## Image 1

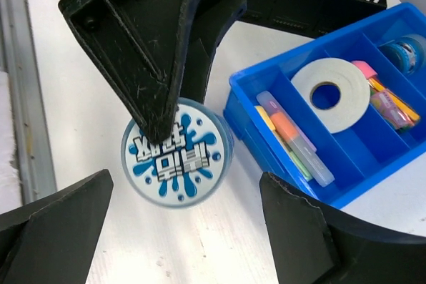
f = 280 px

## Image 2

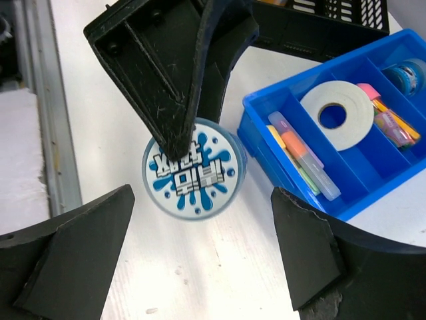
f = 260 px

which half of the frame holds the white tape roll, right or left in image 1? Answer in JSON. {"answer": "right"}
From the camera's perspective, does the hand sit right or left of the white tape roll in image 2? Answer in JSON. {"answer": "left"}
